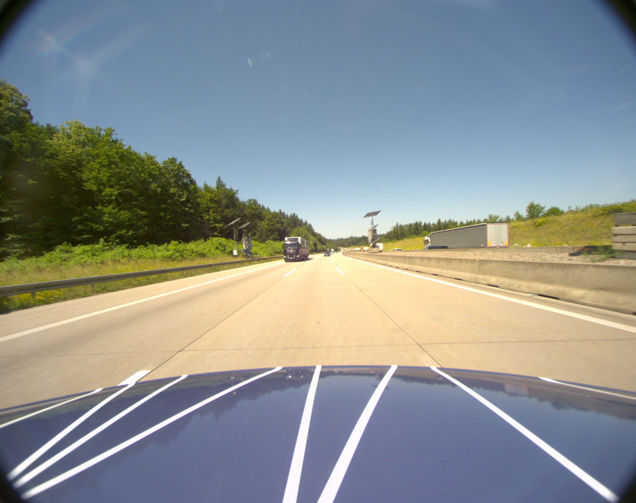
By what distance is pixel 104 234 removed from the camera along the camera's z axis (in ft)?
95.4

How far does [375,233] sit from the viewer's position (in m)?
35.5

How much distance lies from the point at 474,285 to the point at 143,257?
22.7 metres

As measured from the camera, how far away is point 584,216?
97.6 ft

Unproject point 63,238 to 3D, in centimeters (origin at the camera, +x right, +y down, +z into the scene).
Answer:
(-2869, -175, 2510)

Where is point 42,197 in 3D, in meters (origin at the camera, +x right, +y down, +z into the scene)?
(-29.91, -6.15, 24.16)

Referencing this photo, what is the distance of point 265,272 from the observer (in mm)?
18497

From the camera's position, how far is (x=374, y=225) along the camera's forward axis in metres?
35.4

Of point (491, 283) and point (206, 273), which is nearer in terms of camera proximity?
point (491, 283)

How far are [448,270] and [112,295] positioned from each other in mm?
15827

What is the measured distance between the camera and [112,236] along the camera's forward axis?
101ft

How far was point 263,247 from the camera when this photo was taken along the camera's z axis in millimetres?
57124

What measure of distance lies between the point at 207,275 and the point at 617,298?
19874 mm

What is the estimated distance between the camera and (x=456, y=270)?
35.4ft

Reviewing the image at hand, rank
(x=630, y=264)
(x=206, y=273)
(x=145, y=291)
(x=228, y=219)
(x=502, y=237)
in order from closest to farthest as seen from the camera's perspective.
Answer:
1. (x=630, y=264)
2. (x=145, y=291)
3. (x=206, y=273)
4. (x=502, y=237)
5. (x=228, y=219)

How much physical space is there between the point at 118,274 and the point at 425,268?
17.9 meters

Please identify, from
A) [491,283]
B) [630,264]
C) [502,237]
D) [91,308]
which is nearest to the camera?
[630,264]

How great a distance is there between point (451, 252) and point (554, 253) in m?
7.28

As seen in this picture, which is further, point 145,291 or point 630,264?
point 145,291

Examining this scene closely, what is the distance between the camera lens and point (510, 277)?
304 inches

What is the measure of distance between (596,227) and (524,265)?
33.4 metres

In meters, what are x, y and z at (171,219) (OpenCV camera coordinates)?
(-25.02, -5.88, 37.90)

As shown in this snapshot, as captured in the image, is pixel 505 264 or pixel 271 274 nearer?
pixel 505 264
